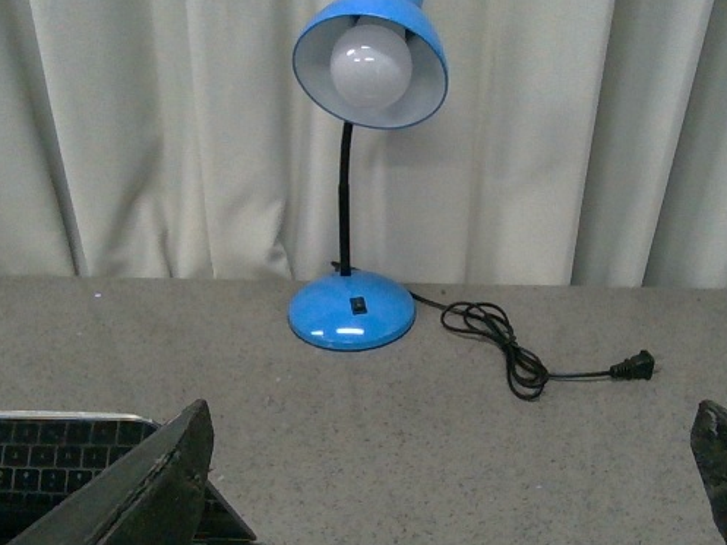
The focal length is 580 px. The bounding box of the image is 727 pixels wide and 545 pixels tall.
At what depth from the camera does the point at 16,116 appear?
637 mm

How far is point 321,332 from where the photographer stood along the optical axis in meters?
0.59

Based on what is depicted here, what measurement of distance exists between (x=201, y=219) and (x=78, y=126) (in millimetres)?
159

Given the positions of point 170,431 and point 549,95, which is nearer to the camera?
point 170,431

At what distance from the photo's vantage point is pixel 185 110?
2.108 feet

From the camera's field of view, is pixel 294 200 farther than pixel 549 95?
Yes

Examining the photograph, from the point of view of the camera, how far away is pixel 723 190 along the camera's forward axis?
2.076 feet

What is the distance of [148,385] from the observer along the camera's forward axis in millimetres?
551

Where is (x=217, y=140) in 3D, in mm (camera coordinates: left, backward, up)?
(152, -617, 137)

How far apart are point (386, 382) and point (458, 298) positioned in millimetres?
168

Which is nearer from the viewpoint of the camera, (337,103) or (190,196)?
(337,103)

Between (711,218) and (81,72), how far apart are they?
70.2 cm

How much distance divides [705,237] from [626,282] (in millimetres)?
103

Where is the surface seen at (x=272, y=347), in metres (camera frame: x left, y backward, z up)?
(0.092, -0.597, -0.076)

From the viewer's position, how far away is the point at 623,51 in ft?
1.89

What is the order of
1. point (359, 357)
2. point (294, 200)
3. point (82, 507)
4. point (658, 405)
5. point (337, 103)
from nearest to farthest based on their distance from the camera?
point (82, 507), point (337, 103), point (658, 405), point (359, 357), point (294, 200)

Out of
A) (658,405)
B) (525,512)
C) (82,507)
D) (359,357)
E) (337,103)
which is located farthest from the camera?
(359,357)

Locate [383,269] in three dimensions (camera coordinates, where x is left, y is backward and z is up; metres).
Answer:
(-0.025, -0.695, 0.003)

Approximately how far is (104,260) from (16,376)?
19.4 cm

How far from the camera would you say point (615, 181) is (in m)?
0.64

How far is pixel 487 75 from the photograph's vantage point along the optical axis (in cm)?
59.8

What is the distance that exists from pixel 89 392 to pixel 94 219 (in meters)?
0.23

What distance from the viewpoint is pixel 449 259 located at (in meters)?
0.69
